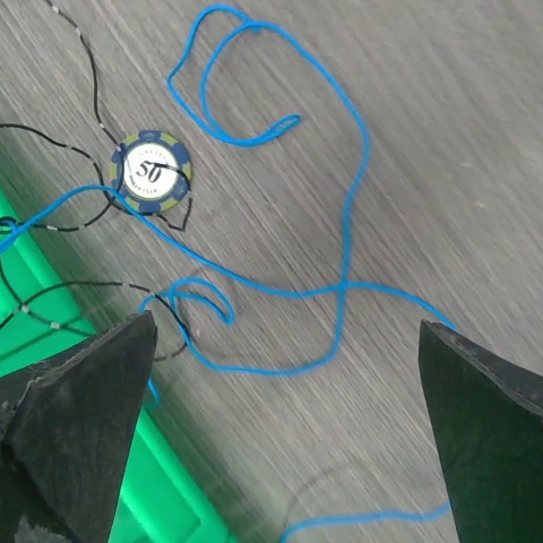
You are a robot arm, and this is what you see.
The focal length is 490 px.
Input: Someone who gets it right says the poker-chip disc is on which side of the gripper in the camera view, left or right?
1: left 2: right
Output: 1
Input: Would an arrow drawn from the gripper pointing away from the poker-chip disc aim to the left or right?
1: right 2: left
Output: 1
